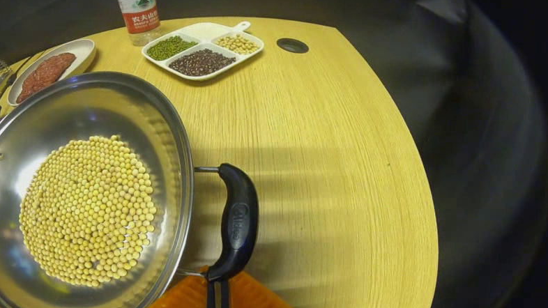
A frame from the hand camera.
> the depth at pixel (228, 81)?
27.3 centimetres.
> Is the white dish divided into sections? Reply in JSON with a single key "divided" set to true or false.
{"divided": true}
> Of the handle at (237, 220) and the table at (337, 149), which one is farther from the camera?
The table.
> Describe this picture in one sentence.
A metal pan with a black handle holds yellow beans over a light wooden table, with a divided white dish of beans, a bottle and a plate of reddish food behind it.
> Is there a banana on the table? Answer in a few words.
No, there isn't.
